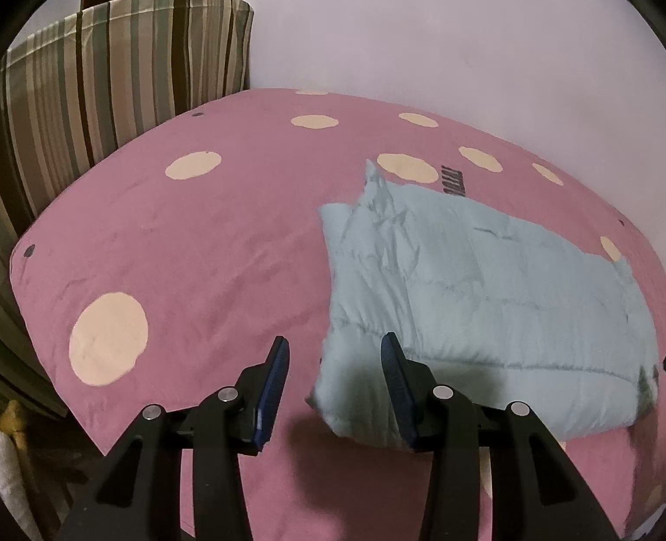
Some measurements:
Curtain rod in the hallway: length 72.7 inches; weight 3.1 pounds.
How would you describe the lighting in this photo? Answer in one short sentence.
The lighting is soft and somewhat dim, with shadows under the gripper.

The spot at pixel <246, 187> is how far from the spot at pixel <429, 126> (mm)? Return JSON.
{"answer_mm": 459}

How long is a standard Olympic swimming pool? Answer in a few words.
50 metres long

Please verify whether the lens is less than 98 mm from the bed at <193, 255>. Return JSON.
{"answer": false}

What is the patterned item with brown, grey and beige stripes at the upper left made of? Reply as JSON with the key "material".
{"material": "fabric"}

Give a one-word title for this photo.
Folding

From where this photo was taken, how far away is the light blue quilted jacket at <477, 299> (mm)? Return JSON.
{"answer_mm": 166}

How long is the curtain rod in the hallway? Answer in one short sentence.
The curtain rod in the hallway is 72.7 inches long.

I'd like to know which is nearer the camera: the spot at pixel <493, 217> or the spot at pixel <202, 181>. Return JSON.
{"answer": "spot at pixel <493, 217>"}

